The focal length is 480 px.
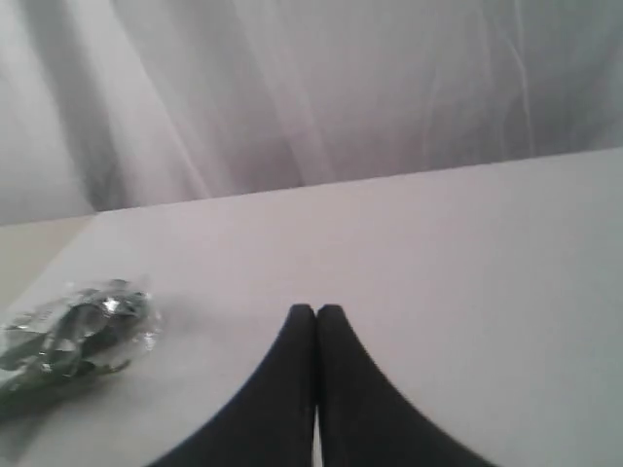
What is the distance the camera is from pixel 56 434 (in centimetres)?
46.7

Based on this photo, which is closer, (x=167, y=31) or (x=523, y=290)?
(x=523, y=290)

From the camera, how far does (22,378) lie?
487mm

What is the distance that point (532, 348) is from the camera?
0.42m

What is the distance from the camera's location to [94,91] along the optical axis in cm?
84.6

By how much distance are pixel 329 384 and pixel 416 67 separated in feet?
2.23

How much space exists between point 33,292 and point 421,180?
24.79 inches

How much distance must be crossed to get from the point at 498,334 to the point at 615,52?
0.43 metres

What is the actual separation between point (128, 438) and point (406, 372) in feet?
0.86

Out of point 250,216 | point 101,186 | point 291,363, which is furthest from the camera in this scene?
point 101,186

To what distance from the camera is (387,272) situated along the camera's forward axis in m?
0.57

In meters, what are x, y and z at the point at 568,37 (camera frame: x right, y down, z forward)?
(0.338, -0.228, 0.634)

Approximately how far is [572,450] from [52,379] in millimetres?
471

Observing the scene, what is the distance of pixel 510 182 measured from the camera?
689 millimetres

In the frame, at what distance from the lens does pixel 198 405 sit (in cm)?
46.2

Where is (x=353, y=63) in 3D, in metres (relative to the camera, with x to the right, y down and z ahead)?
(0.065, -0.220, 0.715)

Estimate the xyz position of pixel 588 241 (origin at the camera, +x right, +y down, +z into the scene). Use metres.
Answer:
(0.304, 0.033, 0.529)

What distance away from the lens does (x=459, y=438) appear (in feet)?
1.22

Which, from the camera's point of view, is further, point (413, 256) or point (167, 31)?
point (167, 31)

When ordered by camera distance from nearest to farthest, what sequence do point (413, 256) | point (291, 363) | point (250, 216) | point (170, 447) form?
point (291, 363), point (170, 447), point (413, 256), point (250, 216)

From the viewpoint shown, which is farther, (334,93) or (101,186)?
(101,186)

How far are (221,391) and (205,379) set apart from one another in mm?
27

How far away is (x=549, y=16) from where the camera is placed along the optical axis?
0.62m
